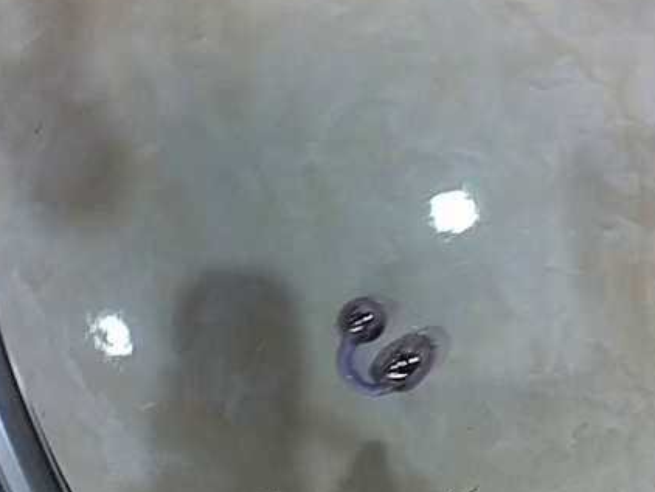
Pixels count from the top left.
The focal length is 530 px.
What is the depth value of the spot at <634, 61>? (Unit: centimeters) ~15.4 centimeters
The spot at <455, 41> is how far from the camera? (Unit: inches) ~6.2 inches
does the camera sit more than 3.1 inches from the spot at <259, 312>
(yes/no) yes
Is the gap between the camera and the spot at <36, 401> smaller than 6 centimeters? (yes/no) no
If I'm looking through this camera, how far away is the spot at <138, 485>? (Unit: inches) ~6.1 inches
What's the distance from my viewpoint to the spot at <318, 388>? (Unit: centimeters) ~15.4 centimeters
